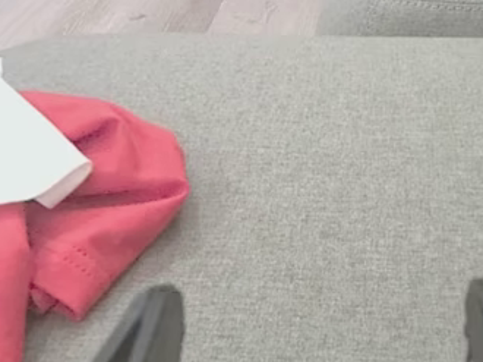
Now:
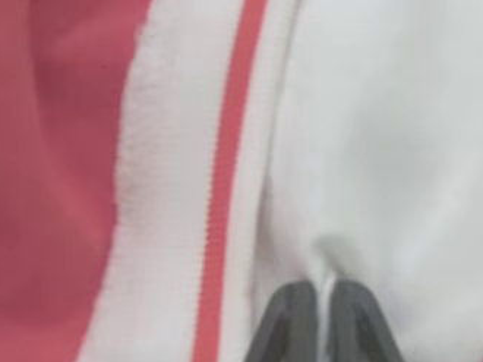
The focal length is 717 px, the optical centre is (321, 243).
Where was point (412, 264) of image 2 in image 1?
out of view
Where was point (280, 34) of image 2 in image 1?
out of view
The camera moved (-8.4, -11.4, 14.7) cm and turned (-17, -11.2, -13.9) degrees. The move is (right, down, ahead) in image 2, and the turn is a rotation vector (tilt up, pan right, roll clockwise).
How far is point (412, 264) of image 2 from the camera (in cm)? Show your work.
In image 1: out of view, so can't triangulate
Estimated depth ≈ 9.3 cm
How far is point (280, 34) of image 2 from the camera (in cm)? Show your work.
In image 1: out of view, so can't triangulate
Estimated depth ≈ 10.4 cm
